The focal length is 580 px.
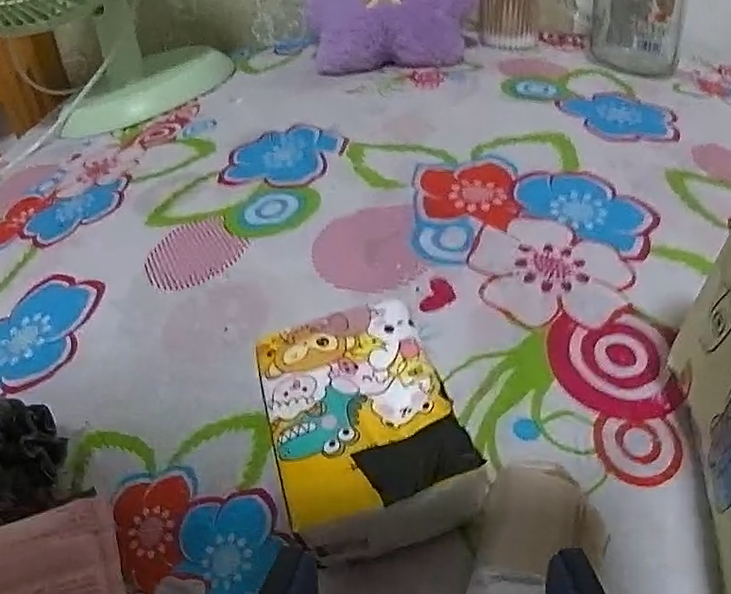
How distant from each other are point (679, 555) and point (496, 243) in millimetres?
152

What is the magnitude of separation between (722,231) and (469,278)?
0.438 feet

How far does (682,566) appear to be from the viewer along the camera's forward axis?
0.129 meters

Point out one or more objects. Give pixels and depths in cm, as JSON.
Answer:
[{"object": "yellow cartoon tissue pack", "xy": [363, 420], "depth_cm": 15.2}, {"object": "cotton-swab jar", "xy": [509, 6], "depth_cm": 46.1}]

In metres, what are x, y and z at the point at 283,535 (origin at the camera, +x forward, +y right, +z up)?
(0.154, -0.024, -0.066)

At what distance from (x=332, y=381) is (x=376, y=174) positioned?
17.0 centimetres

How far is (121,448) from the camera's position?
187 millimetres

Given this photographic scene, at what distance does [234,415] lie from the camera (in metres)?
0.192

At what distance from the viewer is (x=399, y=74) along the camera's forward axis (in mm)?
445

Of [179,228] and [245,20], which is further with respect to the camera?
[245,20]

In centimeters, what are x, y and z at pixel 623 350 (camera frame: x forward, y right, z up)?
(19.4, 9.2, -1.7)

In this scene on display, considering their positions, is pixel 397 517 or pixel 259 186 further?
pixel 259 186

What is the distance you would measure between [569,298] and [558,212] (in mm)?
66

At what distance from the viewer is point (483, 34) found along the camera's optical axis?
49.2 cm

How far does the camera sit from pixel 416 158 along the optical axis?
319mm

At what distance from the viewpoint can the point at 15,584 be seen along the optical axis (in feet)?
0.427

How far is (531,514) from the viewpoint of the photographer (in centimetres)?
13.5
